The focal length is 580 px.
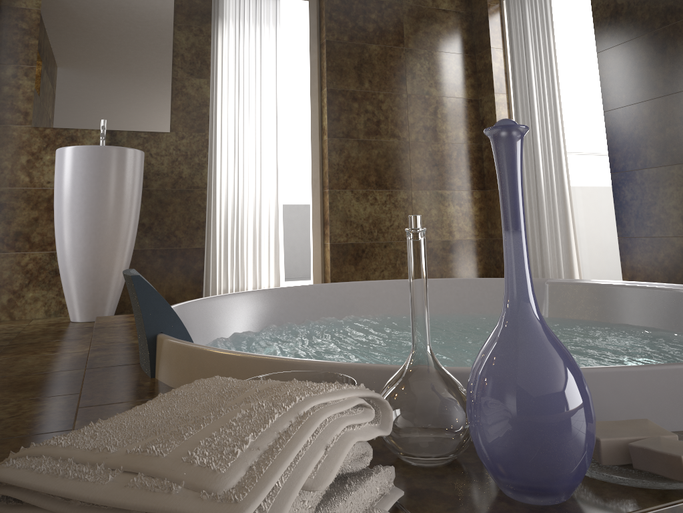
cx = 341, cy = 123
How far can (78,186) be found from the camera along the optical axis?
2.98 m

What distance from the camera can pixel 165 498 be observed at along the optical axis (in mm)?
408

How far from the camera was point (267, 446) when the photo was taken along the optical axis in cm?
46

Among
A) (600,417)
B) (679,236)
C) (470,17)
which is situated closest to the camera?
(600,417)

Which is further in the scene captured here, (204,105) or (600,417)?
(204,105)

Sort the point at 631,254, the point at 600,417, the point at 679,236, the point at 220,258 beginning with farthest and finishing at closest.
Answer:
the point at 220,258
the point at 631,254
the point at 679,236
the point at 600,417

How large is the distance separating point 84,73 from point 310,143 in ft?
4.98

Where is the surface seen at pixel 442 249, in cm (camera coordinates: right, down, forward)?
(73, 90, 415)

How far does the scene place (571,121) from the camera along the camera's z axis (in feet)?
13.9

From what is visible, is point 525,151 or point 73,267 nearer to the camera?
point 73,267

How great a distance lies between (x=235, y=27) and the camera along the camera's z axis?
12.7 ft

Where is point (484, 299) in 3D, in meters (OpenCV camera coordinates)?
(0.60, 0.73, 2.40)

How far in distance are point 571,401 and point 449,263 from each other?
367cm

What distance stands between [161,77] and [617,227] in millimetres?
2855

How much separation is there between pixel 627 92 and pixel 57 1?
338 centimetres

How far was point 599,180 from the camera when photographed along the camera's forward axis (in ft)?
13.6

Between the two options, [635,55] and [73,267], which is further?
[635,55]

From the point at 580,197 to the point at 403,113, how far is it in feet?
4.60

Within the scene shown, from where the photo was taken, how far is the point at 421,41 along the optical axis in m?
4.42

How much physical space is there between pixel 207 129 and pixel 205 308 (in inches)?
76.1

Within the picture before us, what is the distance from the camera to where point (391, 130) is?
418 centimetres

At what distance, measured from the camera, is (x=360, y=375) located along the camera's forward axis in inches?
34.2

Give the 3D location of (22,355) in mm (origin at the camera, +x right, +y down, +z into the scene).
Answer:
(-1180, 854, 2132)
